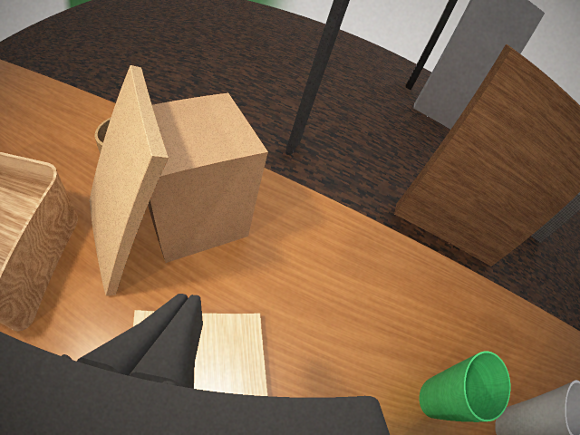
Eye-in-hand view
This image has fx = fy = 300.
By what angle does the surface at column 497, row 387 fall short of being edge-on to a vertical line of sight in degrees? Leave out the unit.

5

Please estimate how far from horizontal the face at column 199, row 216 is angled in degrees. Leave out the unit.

90

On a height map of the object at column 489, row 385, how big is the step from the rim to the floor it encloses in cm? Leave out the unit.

7.7

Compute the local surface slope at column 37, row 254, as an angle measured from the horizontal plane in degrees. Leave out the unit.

90

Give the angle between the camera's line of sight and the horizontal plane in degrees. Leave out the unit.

51

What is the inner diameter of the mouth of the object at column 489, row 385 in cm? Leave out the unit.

6.4

